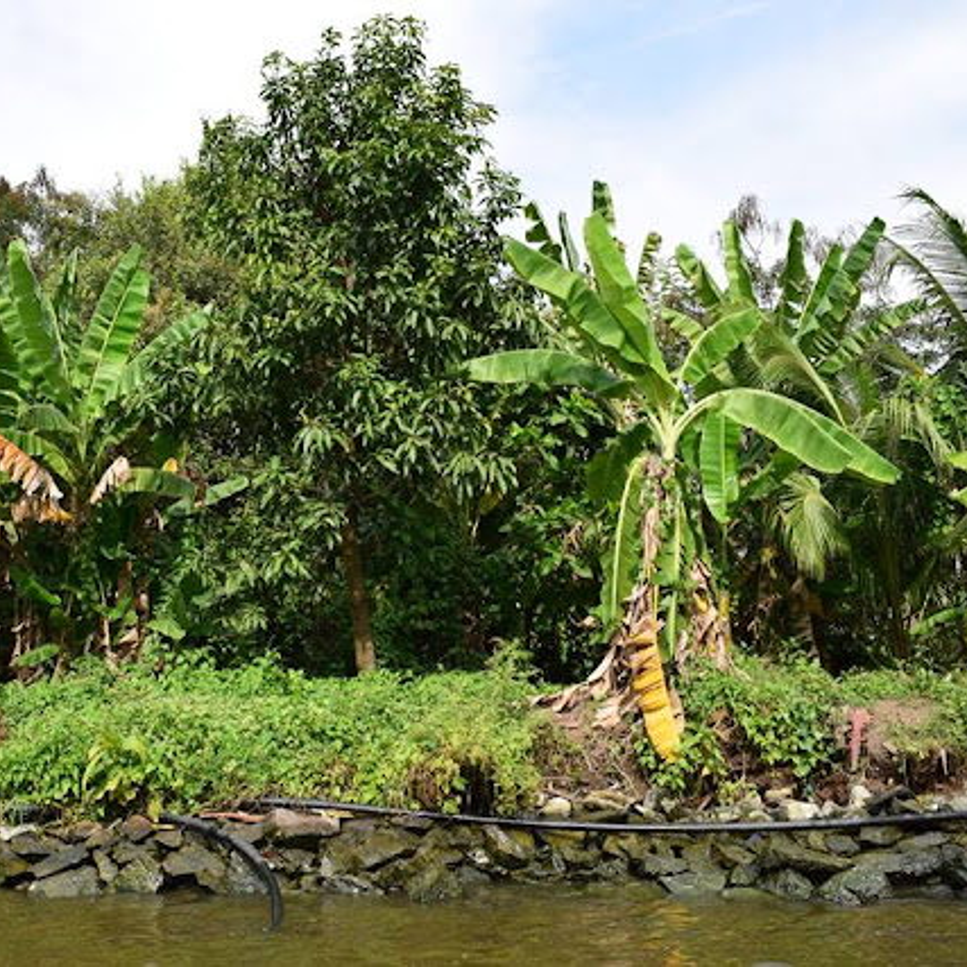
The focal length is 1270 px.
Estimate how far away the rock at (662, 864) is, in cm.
807.8
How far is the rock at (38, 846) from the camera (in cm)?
841.4
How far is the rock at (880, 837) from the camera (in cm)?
804.7
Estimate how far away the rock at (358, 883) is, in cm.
802.3
